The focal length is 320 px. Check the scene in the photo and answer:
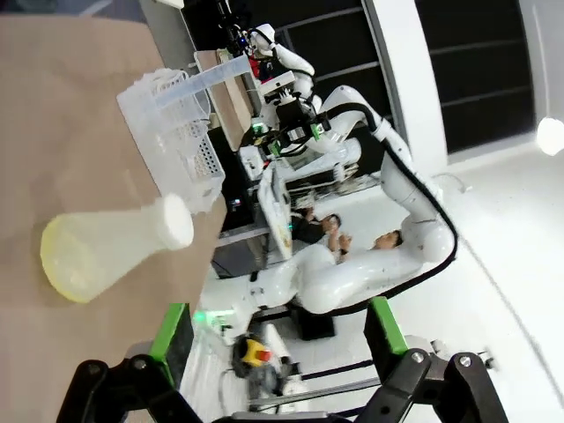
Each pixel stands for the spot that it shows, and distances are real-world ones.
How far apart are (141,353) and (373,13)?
4.665 meters

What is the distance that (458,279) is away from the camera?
2.932m

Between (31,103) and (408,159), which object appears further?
(408,159)

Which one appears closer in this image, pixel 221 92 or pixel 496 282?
pixel 221 92

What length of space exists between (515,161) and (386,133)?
16.613 feet

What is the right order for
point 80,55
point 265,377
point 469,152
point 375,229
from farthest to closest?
point 469,152
point 375,229
point 265,377
point 80,55

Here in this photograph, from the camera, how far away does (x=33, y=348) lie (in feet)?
0.751

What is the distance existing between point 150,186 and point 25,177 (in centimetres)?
29.1

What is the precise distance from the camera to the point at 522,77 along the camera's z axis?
3996mm

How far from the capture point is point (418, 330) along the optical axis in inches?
104.51

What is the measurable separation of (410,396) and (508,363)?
9.644 ft

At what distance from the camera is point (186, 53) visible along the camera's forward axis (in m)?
3.693

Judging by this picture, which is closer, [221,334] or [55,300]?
[55,300]

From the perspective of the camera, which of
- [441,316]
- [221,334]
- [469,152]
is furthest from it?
[469,152]

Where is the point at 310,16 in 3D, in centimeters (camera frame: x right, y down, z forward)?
(41.2, -277.9, 380.0)

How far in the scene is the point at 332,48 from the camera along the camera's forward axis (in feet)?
13.269

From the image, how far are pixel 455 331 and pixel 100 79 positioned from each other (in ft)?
10.019

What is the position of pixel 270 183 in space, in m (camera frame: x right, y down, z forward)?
(-0.079, -0.245, 2.336)

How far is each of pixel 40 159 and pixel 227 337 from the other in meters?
0.756

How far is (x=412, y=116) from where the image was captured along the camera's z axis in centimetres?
428.9

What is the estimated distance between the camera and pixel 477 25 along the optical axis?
3611 millimetres

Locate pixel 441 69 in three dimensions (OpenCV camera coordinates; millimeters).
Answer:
(2402, -2218, 4008)

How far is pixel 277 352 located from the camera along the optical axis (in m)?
1.251
